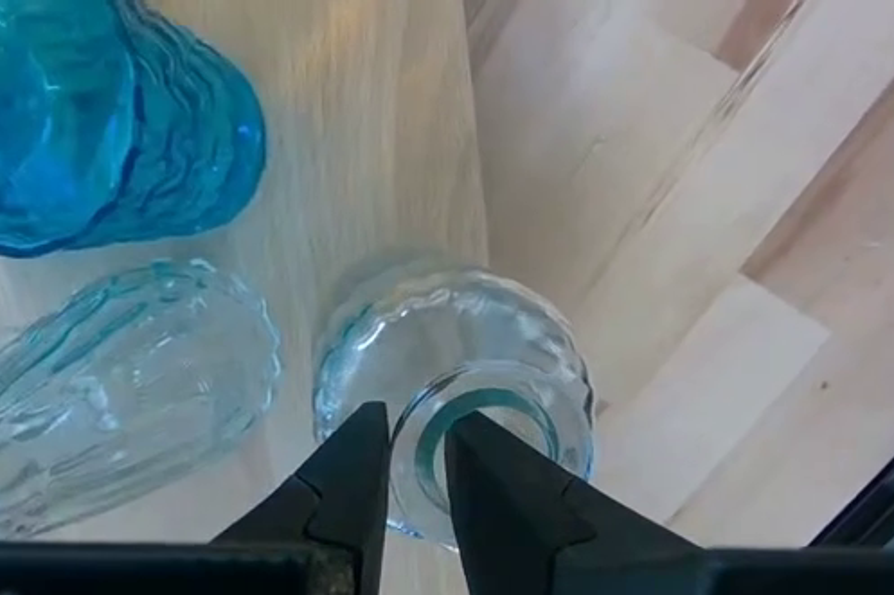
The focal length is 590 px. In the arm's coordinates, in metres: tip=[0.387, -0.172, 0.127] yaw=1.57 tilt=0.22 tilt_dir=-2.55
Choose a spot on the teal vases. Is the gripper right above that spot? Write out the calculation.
Teal vases: at (27, 108)
Spot straight below the gripper: (424, 430)
Error right in the picture ≈ -0.069 m
Error up in the picture ≈ 0.059 m
Picture right, in the arm's axes = (cos(yaw), sin(yaw)) = (cos(1.57), sin(1.57)) = (0.001, 1.000)
Picture up, in the arm's axes = (-sin(yaw), cos(yaw)) = (-1.000, 0.001)
Move = error right * picture right + error up * picture up = -0.069 * (0.001, 1.000) + 0.059 * (-1.000, 0.001) = (-0.059, -0.069) m
Target = tip + move = (0.387, -0.172) + (-0.059, -0.069) = (0.328, -0.241) m
Length of the move = sqrt((-0.059)^2 + (-0.069)^2) = 0.091 m
Lined up (within 0.02 m)? 0.091 >= 0.02, so no
